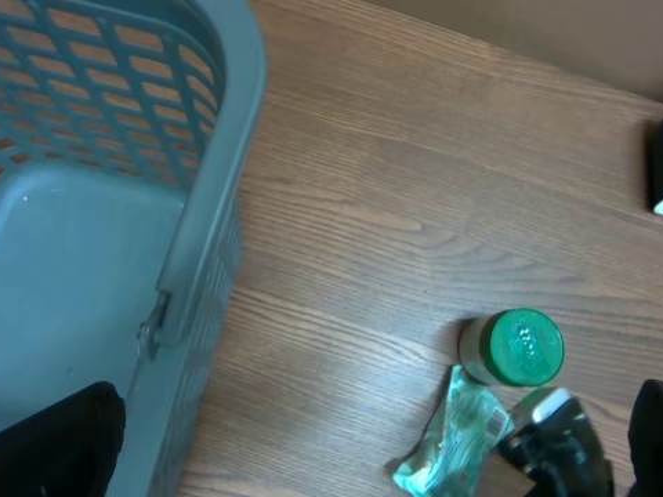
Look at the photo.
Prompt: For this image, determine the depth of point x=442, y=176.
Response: 492 mm

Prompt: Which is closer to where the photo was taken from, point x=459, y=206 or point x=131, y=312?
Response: Point x=131, y=312

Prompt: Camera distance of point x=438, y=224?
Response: 477 mm

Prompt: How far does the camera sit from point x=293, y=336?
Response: 443 mm

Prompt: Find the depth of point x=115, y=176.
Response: 433 mm

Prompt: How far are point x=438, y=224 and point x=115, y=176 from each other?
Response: 323 mm

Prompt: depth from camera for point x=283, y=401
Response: 428 mm

